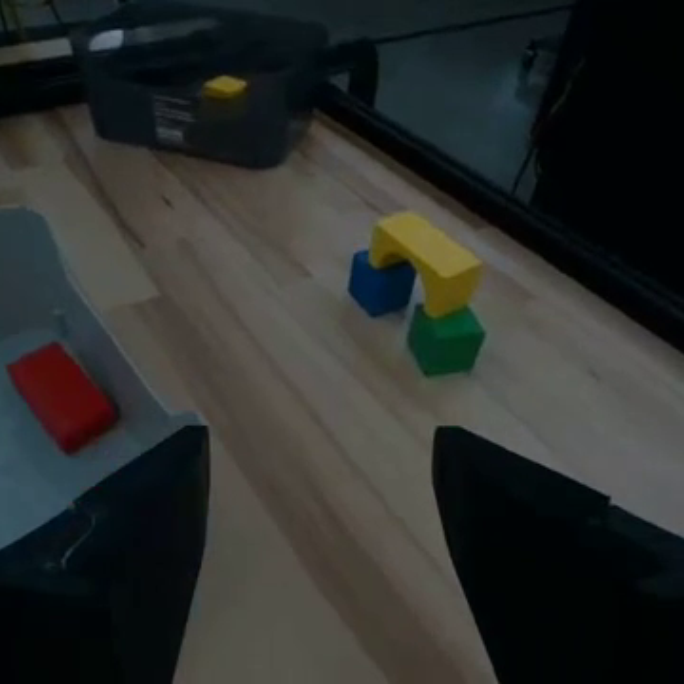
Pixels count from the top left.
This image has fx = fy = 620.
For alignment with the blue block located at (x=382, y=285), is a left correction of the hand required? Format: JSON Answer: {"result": false}
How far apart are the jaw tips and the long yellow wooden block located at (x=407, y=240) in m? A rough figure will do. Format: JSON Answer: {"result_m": 0.26}
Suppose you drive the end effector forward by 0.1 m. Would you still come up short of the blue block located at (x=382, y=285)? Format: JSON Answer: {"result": true}
